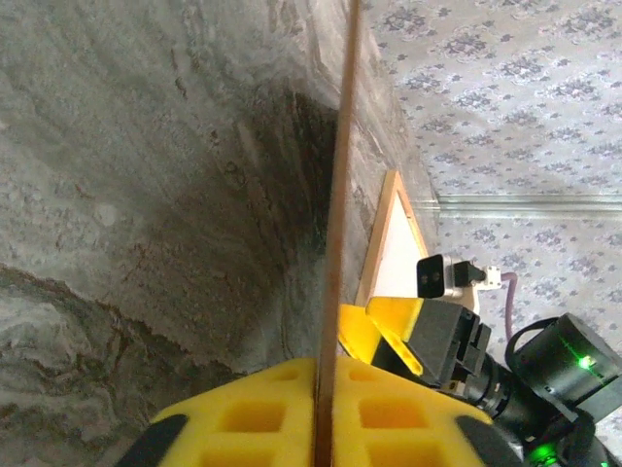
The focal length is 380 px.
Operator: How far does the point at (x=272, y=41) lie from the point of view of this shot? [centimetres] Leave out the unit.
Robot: 27.8
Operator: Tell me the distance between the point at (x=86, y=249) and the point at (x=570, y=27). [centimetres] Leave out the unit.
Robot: 53.5
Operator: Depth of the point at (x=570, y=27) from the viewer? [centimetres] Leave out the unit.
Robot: 43.3
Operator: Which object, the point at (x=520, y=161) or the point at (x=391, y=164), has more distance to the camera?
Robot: point at (x=520, y=161)
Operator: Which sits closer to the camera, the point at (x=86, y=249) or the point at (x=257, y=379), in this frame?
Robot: point at (x=257, y=379)
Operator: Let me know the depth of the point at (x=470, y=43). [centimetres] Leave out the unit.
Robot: 47.9
